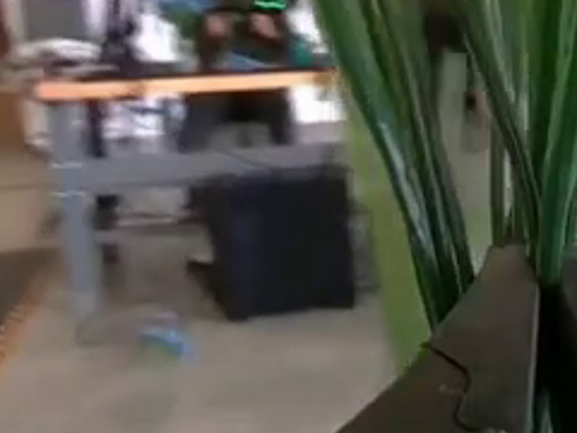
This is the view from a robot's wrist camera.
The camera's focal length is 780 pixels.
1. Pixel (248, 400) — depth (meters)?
2.44 metres.
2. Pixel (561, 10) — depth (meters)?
0.10 metres.
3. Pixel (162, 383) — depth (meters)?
2.62 metres.
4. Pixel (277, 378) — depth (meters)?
2.55 metres.
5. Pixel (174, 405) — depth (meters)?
2.48 metres.
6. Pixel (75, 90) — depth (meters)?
2.86 metres.
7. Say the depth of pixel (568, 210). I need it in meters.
0.10 metres.
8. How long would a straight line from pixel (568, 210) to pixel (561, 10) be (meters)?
0.03 metres.
